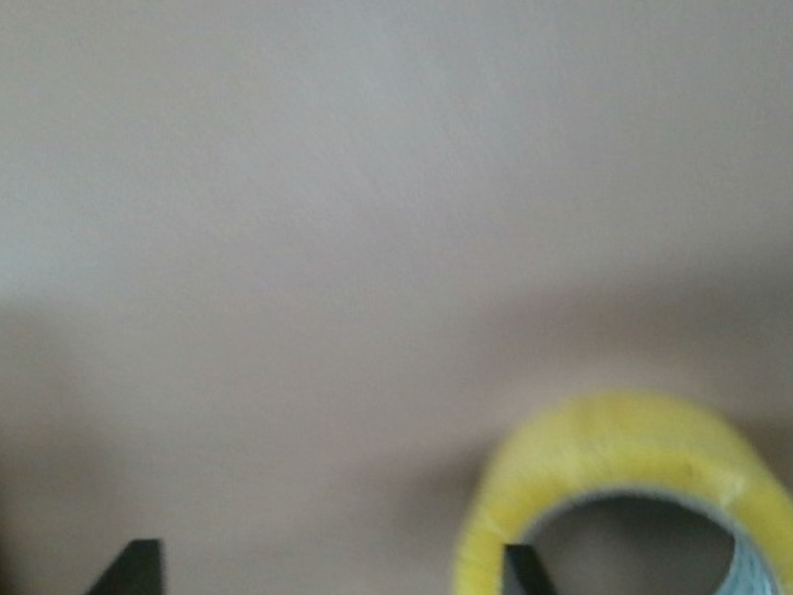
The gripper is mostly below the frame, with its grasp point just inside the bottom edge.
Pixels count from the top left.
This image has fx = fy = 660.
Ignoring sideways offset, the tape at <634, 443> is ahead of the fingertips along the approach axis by 0.018 meters.
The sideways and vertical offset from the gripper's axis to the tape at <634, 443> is 0.080 meters to the right and 0.026 meters up.
